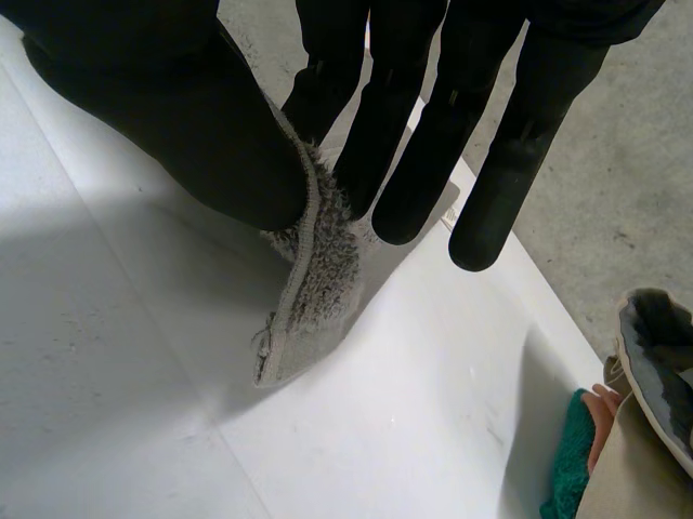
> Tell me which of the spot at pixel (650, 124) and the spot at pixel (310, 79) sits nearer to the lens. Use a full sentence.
Between the spot at pixel (650, 124) and the spot at pixel (310, 79), the one that comes first in depth is the spot at pixel (310, 79).
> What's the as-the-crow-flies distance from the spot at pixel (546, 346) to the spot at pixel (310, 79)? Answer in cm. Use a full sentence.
Measured in 3D, the distance from the spot at pixel (546, 346) to the spot at pixel (310, 79) is 38.6 centimetres.
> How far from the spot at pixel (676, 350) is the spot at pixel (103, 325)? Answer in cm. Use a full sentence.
The distance separating the spot at pixel (103, 325) and the spot at pixel (676, 350) is roughly 34.3 centimetres.
